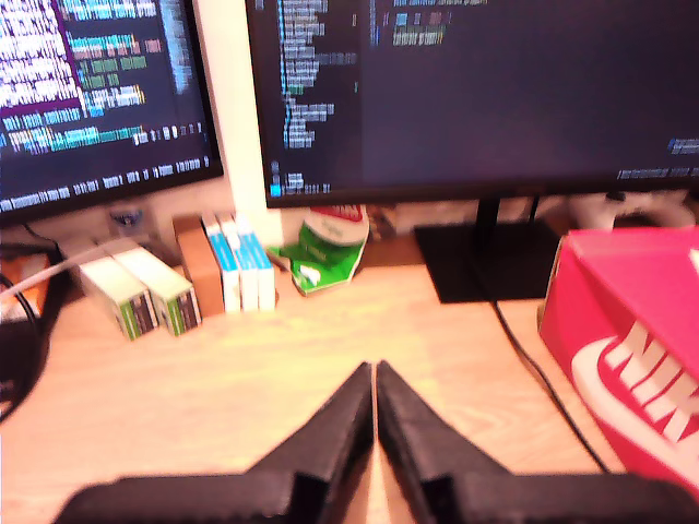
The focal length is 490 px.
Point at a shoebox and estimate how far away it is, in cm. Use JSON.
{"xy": [628, 349], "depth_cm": 36.2}
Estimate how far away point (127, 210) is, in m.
0.564
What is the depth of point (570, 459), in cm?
37.6
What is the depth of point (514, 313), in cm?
52.7
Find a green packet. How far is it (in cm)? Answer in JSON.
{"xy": [323, 257], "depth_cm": 59.8}
